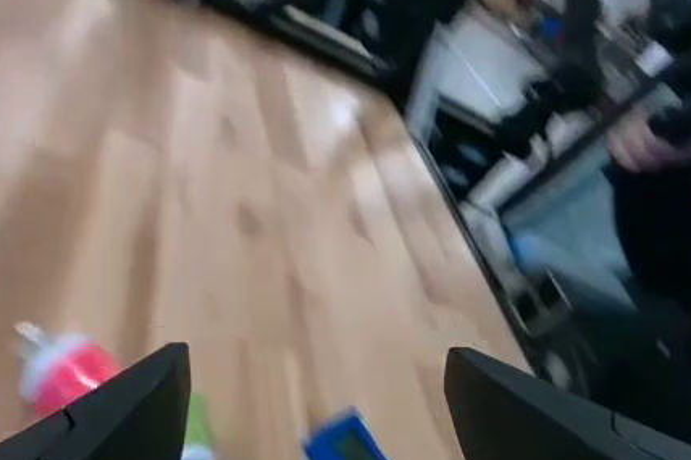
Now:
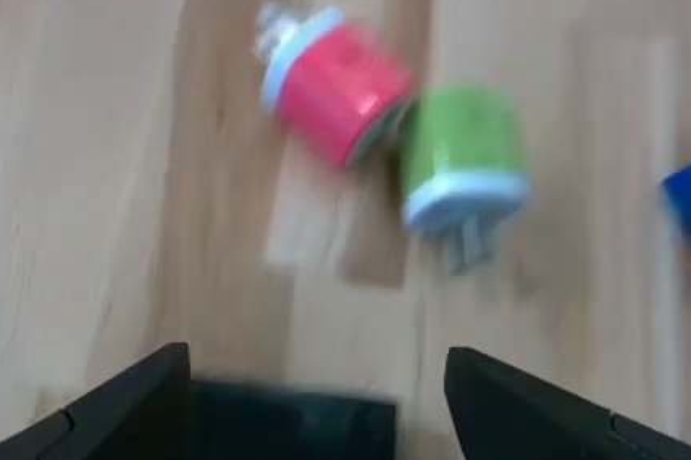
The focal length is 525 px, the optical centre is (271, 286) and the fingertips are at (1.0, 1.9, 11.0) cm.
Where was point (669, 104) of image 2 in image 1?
[299, 388]
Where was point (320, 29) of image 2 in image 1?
[70, 346]
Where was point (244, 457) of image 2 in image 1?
out of view
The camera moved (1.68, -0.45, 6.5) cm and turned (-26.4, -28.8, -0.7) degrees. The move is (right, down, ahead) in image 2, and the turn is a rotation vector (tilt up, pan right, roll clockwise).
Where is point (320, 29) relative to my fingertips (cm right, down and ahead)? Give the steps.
Match in image 1: (70, 346)
Lens distortion: small
Without the rotation = (70, 346) rotated by (26.4, 28.8, 0.7) degrees = (346, 94)
Shift in y = 94 − 29 = 65 px
Pixels from centre = 94 − 286 = -192 px
Depth = (focal length × move down − pixels from centre × move ahead) / shift = (525 × (-0.45) − (-192) × 6.5) / 65 = (-236.25 − (-1248)) / 65 = 1011.75 / 65 = 15.6 cm
Right of the camera = (x − centre x) × depth / focal length = (320 − 271) × 15.6 / 525 = 1.5 cm
Down from the camera = (y − centre y) × depth / focal length = (29 − 286) × 15.6 / 525 = -7.6 cm
Offset = (right, down, depth) − fingertips = (1.5, -7.6, 15.6) − (1.0, 1.9, 11.0) = (0.5, -9.5, 4.6) cm
If I closed now, would that point be between the fingertips? no
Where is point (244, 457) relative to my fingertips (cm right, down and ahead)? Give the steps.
Match in image 1: out of view, so can't triangulate
Estimated depth ≈ 14.4 cm
Right of the camera = (x − centre x) × depth / focal length = (244 − 271) × 14.4 / 525 = -0.7 cm
Down from the camera = (y − centre y) × depth / focal length = (457 − 286) × 14.4 / 525 = 4.7 cm
Offset = (right, down, depth) − fingertips = (-0.7, 4.7, 14.4) − (1.0, 1.9, 11.0) = (-1.7, 2.8, 3.4) cm
If I closed now, would that point be between the fingertips? no
